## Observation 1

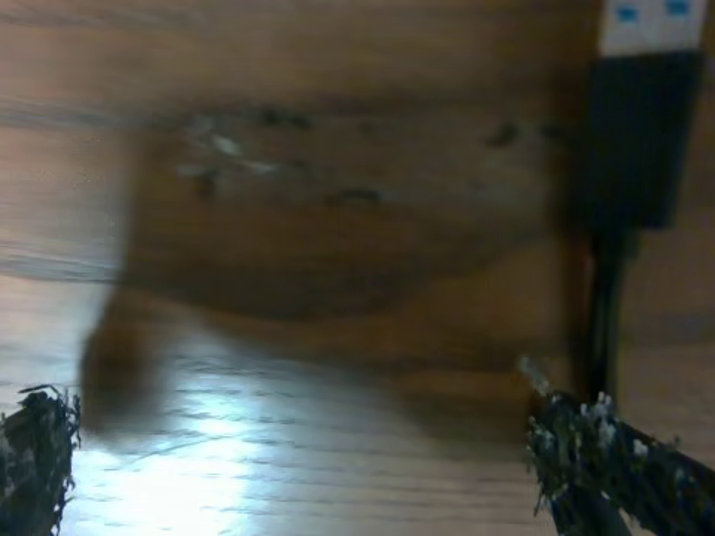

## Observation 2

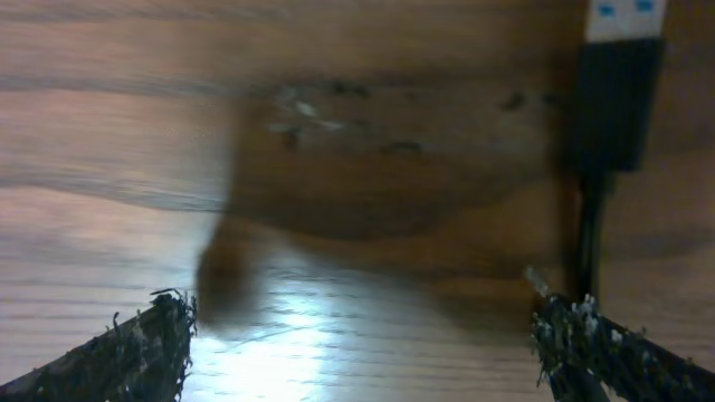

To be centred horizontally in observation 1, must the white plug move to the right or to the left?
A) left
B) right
A) left

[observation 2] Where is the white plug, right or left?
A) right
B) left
A) right

